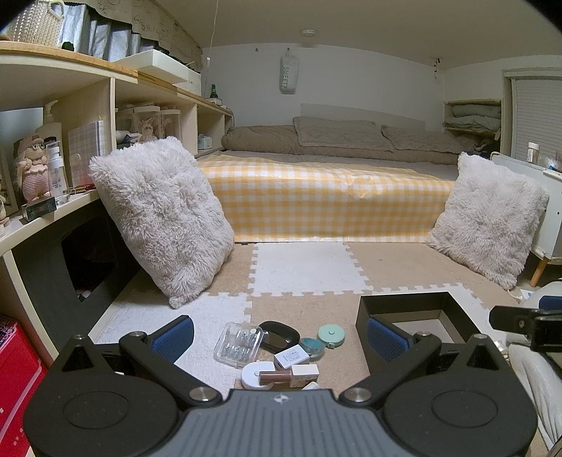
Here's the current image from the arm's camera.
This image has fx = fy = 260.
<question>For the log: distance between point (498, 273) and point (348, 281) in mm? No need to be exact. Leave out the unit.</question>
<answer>490</answer>
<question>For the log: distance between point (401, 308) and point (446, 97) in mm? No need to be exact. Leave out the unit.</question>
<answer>2450</answer>
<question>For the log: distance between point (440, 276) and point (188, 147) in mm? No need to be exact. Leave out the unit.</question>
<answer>1110</answer>
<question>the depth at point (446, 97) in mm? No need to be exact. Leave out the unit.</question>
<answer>1759</answer>
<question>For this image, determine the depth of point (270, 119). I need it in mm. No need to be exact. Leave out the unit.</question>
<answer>1955</answer>
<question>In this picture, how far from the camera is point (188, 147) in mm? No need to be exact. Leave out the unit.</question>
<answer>1067</answer>
